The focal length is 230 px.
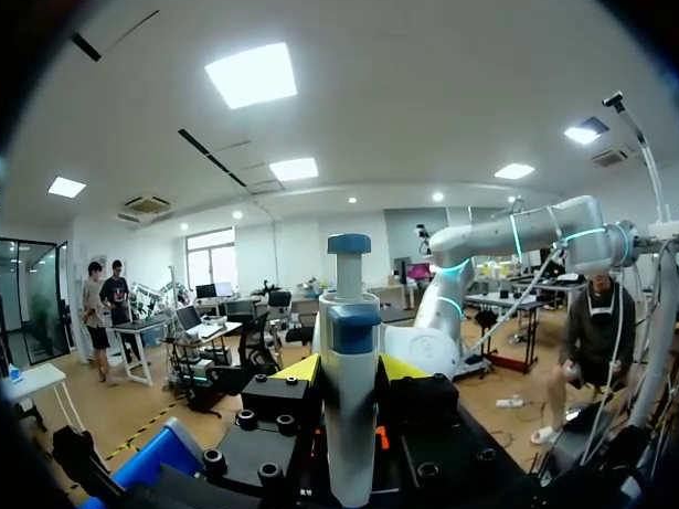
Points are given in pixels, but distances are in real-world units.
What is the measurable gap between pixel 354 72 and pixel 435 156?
1987 mm

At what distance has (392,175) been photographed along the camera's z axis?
3.684m

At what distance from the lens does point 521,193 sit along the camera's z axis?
4100 mm

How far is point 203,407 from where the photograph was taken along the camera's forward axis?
1601mm

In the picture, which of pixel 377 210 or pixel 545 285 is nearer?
pixel 545 285

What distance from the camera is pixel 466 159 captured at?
2.968 m

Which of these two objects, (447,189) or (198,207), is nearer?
(198,207)

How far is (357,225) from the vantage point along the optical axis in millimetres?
5483

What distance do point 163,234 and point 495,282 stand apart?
25.388ft

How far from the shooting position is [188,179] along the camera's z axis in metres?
2.649

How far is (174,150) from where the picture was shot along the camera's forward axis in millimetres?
1888

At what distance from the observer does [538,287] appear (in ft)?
7.670

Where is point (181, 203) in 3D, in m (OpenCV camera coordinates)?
(-2.823, -0.948, 3.438)

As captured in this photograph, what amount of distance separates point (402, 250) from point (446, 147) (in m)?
3.087

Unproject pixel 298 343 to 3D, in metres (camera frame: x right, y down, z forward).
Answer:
(-0.695, 1.494, 3.696)

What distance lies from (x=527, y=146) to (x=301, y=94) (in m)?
3.018

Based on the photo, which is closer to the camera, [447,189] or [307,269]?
[447,189]
